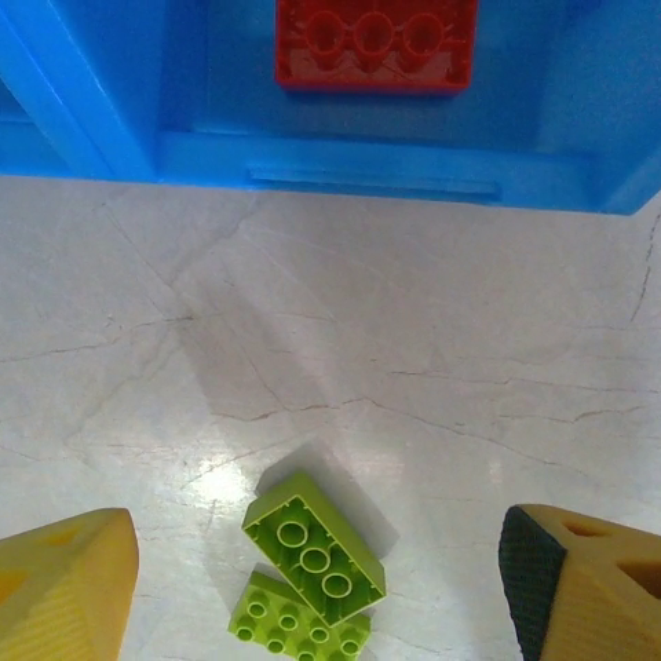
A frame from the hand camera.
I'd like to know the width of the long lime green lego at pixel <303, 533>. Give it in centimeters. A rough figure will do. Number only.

4

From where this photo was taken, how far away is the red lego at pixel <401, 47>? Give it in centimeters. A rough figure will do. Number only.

18

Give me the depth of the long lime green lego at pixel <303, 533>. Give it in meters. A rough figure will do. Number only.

0.23

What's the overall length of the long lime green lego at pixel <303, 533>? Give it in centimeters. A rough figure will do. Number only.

7

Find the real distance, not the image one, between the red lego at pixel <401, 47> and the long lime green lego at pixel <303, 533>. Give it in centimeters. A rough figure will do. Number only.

19

